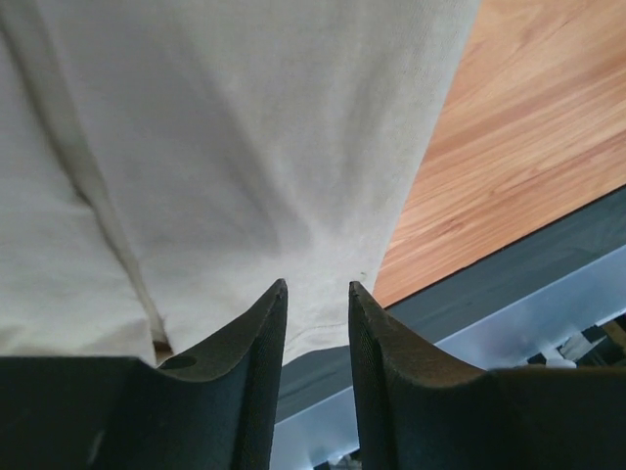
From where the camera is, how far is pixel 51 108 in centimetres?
8.9

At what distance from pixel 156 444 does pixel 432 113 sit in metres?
0.132

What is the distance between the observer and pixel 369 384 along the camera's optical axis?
84 mm

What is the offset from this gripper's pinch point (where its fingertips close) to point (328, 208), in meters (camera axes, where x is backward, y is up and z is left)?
(-0.007, 0.033, -0.005)

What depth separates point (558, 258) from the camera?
0.304 meters

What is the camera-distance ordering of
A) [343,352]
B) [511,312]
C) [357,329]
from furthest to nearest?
[511,312], [343,352], [357,329]

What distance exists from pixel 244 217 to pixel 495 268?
0.205 meters

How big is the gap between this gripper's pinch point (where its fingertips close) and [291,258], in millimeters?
29

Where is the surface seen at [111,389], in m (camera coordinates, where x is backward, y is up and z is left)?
(-0.032, -0.013, 0.017)

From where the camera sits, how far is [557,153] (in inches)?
7.54

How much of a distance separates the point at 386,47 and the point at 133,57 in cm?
6.8

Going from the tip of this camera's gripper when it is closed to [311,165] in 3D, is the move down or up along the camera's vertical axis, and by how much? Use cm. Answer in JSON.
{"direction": "up", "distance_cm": 4.6}

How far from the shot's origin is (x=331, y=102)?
11.7 centimetres

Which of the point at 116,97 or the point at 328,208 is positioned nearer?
the point at 116,97

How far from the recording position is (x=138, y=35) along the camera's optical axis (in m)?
0.085

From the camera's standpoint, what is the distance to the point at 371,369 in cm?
8.3

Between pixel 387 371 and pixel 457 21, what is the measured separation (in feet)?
0.336

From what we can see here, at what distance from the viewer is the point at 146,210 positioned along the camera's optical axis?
0.122 m

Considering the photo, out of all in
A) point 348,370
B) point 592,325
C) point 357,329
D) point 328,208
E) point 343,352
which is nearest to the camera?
point 357,329

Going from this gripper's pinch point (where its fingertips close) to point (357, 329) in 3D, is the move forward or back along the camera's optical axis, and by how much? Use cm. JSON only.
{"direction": "back", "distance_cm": 3.9}

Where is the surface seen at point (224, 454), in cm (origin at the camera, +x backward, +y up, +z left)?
(-6.1, -3.5, 1.5)

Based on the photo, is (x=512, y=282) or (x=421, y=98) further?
(x=512, y=282)

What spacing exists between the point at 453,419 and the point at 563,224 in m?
0.270

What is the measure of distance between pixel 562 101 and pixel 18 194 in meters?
0.200

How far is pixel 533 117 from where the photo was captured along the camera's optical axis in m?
0.162

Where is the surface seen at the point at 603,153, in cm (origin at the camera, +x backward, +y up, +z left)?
(-20.9, 4.7, -15.7)

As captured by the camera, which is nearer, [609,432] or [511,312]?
[609,432]
